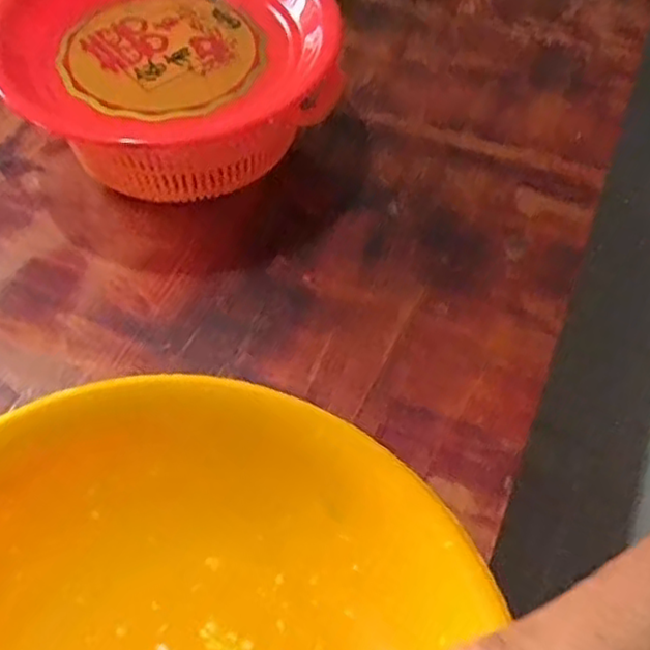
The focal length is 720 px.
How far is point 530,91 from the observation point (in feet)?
2.079

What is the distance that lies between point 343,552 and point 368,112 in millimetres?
413

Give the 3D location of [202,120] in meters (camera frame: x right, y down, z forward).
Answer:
(-0.087, -0.145, 0.506)

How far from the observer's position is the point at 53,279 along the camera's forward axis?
0.515 meters

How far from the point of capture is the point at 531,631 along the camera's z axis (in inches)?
9.83

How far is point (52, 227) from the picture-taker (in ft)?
1.773

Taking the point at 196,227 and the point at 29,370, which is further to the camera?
the point at 196,227

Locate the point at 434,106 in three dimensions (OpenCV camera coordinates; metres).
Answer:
(0.095, -0.190, 0.626)

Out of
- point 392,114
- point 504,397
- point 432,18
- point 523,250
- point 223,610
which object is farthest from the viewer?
point 432,18

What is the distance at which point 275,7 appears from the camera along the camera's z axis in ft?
1.889

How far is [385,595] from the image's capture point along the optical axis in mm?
302

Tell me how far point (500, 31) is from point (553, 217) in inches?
9.58

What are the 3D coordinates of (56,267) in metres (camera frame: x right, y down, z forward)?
(-0.196, -0.042, 0.521)

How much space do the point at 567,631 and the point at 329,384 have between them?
24.0cm

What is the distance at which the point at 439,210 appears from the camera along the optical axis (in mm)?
543

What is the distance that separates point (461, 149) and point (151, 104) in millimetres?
244

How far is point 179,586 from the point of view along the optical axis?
0.962 feet

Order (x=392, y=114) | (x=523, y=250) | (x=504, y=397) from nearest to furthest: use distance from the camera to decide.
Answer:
(x=504, y=397)
(x=523, y=250)
(x=392, y=114)

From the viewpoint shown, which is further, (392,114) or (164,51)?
(392,114)

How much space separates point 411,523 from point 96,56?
1.386ft

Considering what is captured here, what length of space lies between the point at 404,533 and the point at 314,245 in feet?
0.881

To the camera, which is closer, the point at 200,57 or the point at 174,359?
the point at 174,359

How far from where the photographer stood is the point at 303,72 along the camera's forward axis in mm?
516
